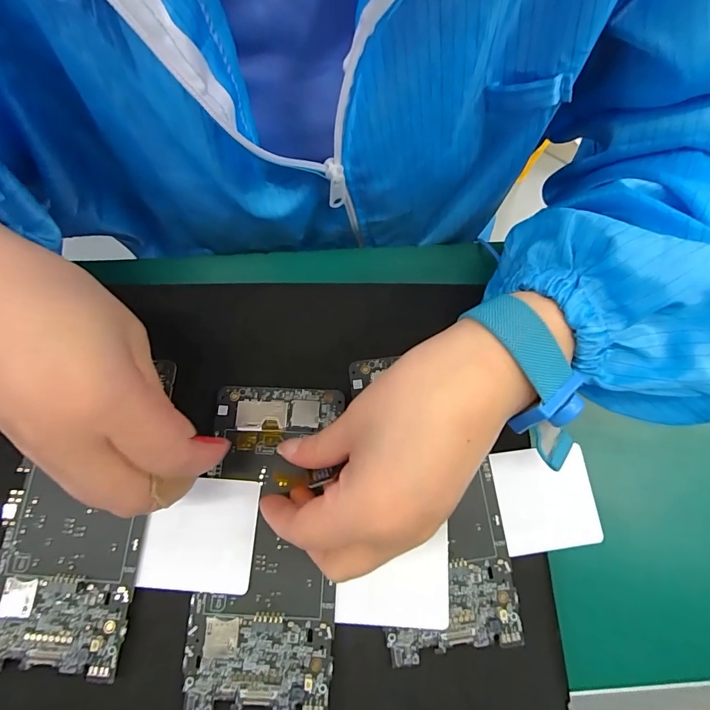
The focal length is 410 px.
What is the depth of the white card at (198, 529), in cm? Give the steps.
Edges: (143, 536), (255, 536)
Actual size ≈ 5.8 cm
Size in pixels = 255 - 143 = 112 px
Distance from the camera = focal length × actual size / size in pixels = 410 × 5.8 / 112 = 21.2 cm
